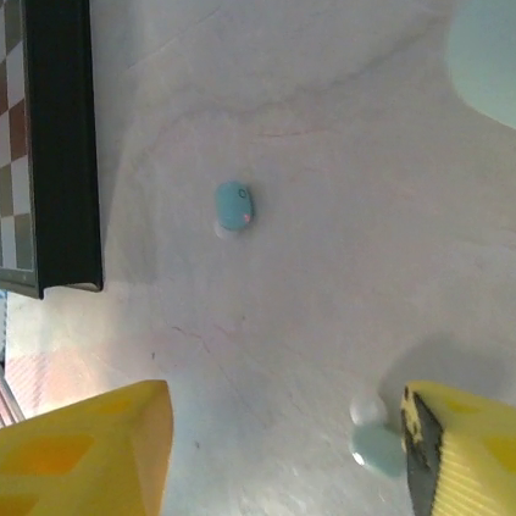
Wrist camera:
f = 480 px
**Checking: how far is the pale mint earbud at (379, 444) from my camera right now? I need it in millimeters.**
158mm

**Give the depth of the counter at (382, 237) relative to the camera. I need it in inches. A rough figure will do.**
7in

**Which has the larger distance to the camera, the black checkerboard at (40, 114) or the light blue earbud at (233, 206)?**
the black checkerboard

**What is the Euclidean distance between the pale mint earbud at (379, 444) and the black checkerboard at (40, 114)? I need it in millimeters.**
293mm

